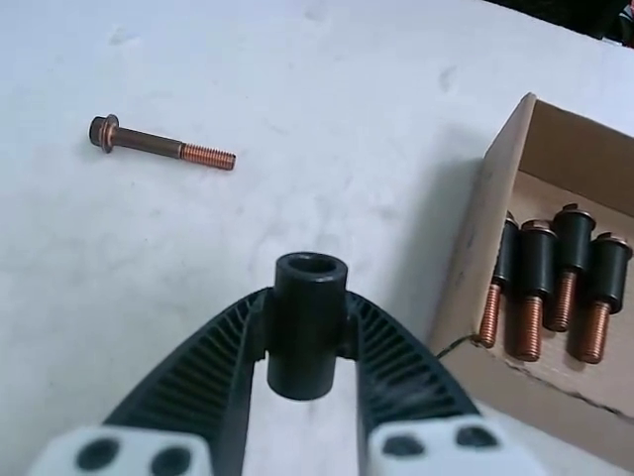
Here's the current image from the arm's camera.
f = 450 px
1. Could you estimate how far the black sleeve near (309, 342) is from the camera? Answer in mm. Format: JSON
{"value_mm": 124}
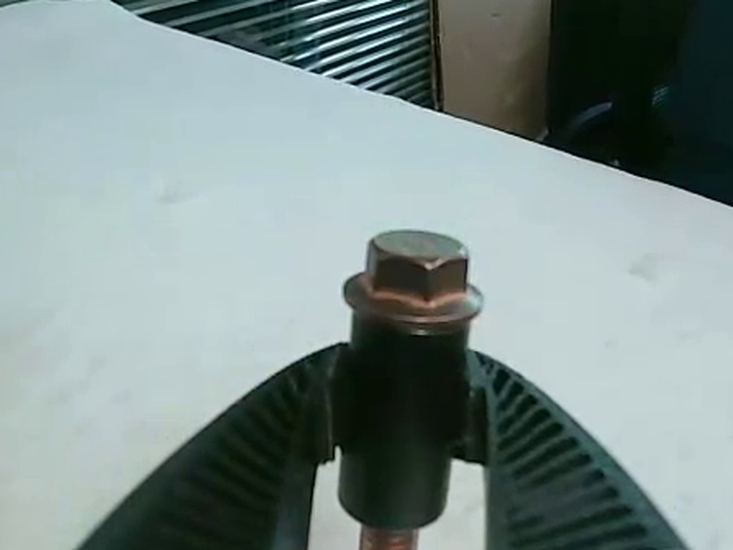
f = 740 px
2. Could you estimate how far the black sleeve near (399, 419) is from the camera? Answer in mm. Format: JSON
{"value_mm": 120}
